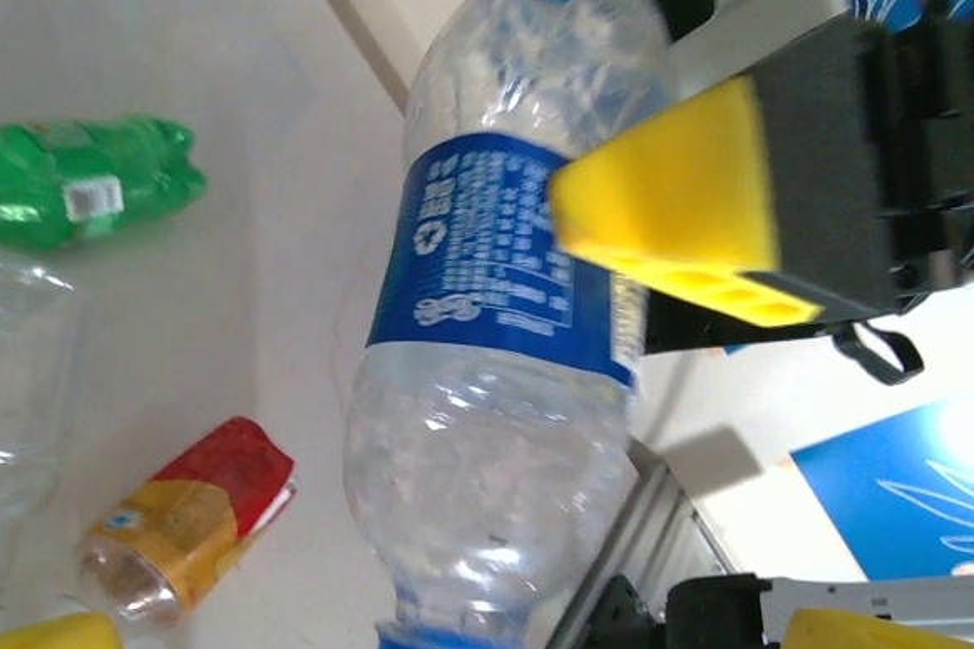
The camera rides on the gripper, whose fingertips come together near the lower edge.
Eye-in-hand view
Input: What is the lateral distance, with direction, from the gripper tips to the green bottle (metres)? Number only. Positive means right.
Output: -0.184
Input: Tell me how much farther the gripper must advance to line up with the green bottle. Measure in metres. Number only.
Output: 0.264
